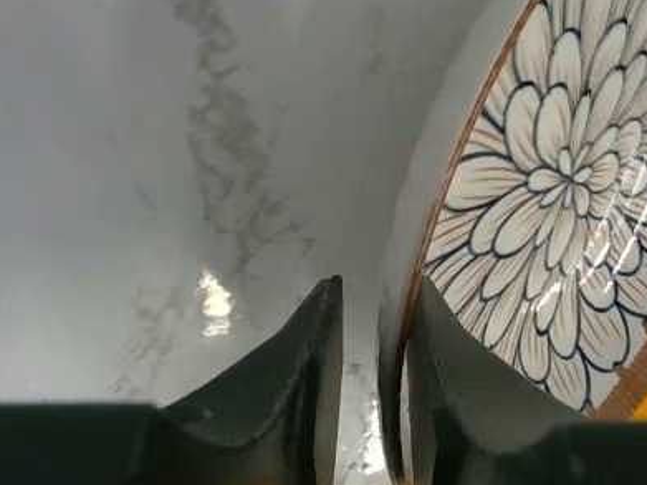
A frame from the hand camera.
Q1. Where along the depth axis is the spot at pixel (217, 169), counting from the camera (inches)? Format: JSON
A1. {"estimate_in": 6.3}

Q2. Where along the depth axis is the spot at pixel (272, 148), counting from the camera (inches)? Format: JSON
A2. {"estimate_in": 6.4}

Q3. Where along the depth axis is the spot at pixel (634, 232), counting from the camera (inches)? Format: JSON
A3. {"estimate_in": 9.1}

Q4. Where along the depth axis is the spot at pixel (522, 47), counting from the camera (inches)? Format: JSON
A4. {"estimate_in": 6.1}

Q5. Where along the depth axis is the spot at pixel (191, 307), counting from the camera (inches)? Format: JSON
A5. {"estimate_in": 6.7}

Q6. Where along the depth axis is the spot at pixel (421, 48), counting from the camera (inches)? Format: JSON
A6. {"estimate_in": 6.8}

